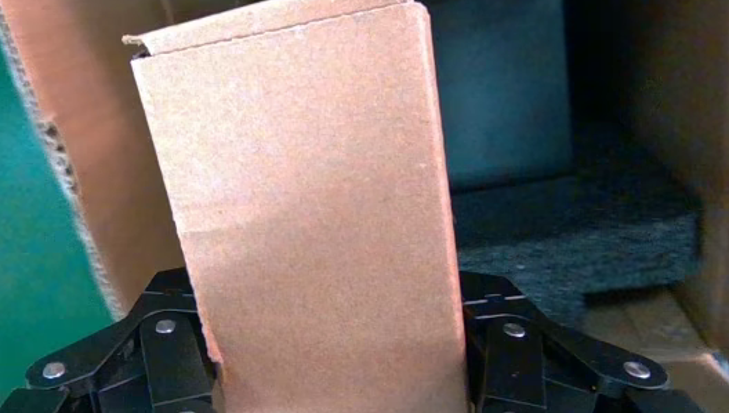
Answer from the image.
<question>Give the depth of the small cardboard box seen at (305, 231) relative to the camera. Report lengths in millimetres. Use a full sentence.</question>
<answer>The small cardboard box seen at (305, 231) sits 118 mm from the camera.</answer>
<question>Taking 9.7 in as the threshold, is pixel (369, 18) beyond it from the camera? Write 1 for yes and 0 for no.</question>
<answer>0</answer>
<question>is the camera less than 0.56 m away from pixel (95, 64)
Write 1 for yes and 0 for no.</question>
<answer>1</answer>
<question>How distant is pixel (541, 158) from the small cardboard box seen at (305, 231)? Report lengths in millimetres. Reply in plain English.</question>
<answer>Straight-line distance, the small cardboard box seen at (305, 231) to pixel (541, 158): 361 mm.</answer>
